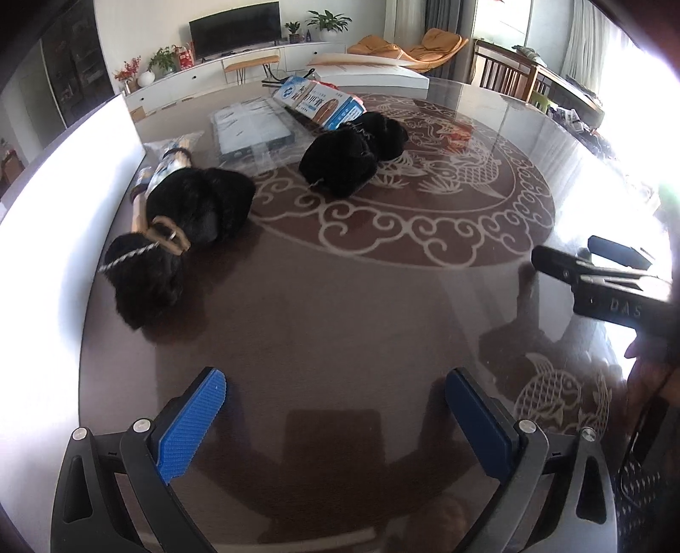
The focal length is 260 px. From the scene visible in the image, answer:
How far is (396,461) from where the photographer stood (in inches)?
3.85

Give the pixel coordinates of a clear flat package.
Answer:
(251, 127)

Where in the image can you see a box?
[46, 238]

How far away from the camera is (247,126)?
0.228 metres

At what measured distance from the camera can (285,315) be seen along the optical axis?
134 mm

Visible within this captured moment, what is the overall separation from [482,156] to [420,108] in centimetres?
14.0

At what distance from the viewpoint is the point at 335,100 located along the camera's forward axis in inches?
8.12

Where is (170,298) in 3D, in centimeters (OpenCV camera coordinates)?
(-8.8, 0.2, 12.2)

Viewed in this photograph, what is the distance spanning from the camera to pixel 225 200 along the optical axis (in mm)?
137

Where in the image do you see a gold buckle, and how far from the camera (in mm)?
(167, 243), 121 mm

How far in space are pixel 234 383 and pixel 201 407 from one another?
29 millimetres

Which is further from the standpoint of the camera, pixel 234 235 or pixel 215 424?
pixel 234 235

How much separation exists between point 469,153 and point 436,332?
0.221 m

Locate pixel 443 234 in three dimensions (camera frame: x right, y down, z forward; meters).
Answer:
(0.074, -0.041, 0.163)

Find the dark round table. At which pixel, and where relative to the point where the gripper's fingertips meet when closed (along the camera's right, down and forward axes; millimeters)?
(340,323), offset (4, -21, 1)

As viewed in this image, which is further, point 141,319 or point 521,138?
point 521,138

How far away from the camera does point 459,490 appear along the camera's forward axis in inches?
3.44

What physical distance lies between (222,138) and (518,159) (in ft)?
1.148

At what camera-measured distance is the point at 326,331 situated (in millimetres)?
130

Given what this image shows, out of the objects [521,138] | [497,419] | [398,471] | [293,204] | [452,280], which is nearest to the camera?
[497,419]

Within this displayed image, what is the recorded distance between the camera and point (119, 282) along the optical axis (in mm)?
105
